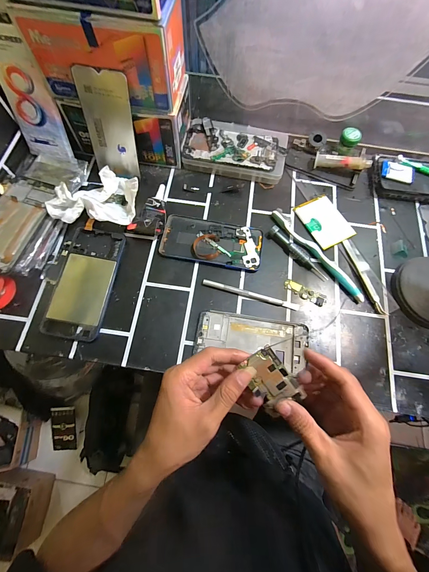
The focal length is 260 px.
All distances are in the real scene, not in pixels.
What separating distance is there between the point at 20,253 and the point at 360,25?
0.53 m

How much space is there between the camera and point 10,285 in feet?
1.20

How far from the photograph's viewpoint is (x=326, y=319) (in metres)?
0.37

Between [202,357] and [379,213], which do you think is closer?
[202,357]

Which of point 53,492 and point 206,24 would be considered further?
point 53,492

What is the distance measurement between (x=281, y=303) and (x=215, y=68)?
36.7 cm

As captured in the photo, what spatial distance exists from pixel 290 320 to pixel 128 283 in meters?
0.24

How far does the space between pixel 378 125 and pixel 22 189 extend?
1.988ft

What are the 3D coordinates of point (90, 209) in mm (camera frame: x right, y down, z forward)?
(-179, -111, 374)

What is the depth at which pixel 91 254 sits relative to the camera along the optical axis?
1.251 feet

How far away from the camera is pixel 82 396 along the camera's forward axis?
997 mm

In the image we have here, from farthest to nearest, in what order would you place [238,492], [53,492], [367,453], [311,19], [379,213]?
[53,492] → [379,213] → [238,492] → [311,19] → [367,453]

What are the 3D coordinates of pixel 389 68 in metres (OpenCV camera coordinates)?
(0.243, -0.302, 0.362)

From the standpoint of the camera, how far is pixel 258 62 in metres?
0.38

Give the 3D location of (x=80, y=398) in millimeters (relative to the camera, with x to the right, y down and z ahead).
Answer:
(-511, 430, 989)

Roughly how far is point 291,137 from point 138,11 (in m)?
0.29

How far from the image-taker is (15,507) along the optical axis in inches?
30.99

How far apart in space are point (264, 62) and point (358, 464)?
498 mm

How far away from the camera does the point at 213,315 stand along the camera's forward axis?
36.1 centimetres

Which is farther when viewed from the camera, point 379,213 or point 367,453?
point 379,213

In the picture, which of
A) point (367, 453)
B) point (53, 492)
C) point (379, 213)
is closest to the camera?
point (367, 453)

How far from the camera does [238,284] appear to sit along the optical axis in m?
0.38

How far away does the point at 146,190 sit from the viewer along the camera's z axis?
0.44 m
